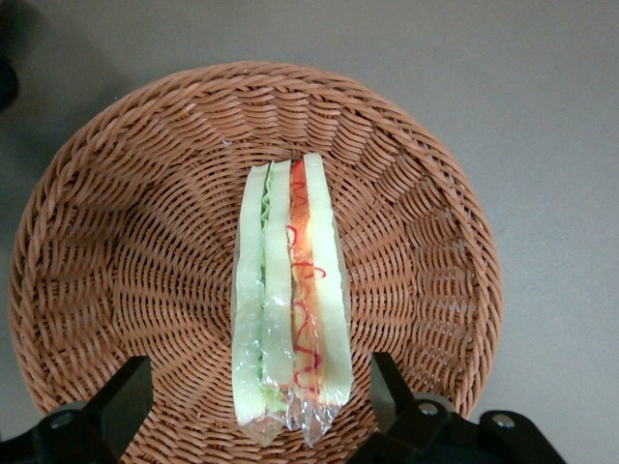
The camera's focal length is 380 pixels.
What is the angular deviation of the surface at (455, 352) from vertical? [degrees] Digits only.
28

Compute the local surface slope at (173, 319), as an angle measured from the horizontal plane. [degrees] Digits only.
2

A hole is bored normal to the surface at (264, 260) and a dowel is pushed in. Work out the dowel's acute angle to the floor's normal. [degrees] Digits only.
50

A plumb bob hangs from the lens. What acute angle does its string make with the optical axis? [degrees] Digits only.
8

